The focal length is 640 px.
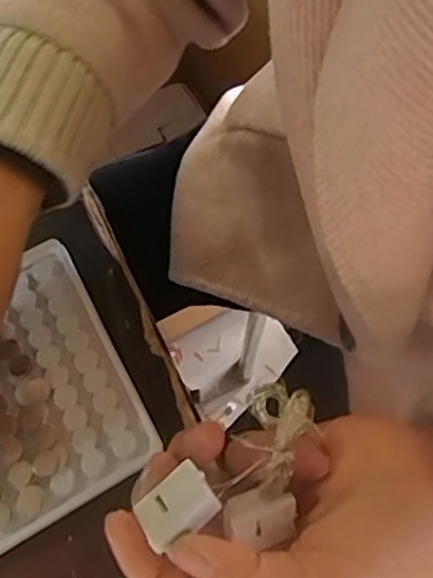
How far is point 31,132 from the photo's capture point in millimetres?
266

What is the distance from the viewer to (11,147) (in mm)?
263

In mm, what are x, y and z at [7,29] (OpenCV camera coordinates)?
(-95, -117, 280)

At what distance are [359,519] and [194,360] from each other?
33.96 inches

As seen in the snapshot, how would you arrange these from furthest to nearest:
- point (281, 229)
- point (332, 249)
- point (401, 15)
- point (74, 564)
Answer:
point (281, 229) > point (74, 564) > point (332, 249) > point (401, 15)

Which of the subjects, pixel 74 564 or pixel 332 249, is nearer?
pixel 332 249

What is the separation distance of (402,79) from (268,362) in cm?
84.8

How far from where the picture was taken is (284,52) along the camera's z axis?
25.8 centimetres

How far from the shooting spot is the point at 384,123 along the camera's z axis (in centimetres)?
21.8

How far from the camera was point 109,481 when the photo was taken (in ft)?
1.042

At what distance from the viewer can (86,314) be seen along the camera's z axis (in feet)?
1.137

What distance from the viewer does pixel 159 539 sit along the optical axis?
0.780 feet

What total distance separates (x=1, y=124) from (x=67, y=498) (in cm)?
17.3

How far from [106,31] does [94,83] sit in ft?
0.087

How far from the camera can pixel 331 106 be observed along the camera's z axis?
23.8 centimetres

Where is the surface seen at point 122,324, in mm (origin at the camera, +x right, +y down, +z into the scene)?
(-51, 18, 356)

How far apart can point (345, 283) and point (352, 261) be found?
1.2cm

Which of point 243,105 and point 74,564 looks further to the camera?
point 243,105

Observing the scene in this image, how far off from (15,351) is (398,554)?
0.664ft

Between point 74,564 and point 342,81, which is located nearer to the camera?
point 342,81

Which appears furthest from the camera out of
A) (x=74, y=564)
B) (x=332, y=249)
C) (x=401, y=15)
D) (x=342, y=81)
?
(x=74, y=564)

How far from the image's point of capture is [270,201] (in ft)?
1.519

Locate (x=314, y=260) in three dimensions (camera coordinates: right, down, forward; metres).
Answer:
(0.068, -0.021, 0.443)
